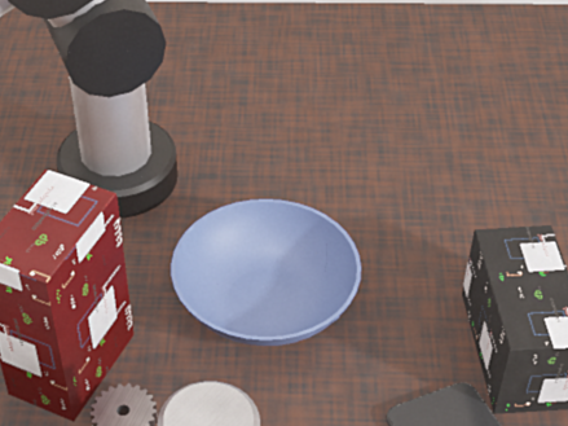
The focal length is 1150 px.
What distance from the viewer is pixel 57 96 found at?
1150mm

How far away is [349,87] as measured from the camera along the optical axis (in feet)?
3.821

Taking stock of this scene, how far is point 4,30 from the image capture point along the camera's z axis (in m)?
1.227

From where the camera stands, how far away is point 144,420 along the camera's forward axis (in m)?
0.860

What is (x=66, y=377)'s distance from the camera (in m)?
0.836

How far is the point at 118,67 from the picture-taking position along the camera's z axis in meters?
0.921

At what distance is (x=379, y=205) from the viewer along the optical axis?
3.434 feet

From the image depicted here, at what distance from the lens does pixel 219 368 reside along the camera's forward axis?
0.914 meters
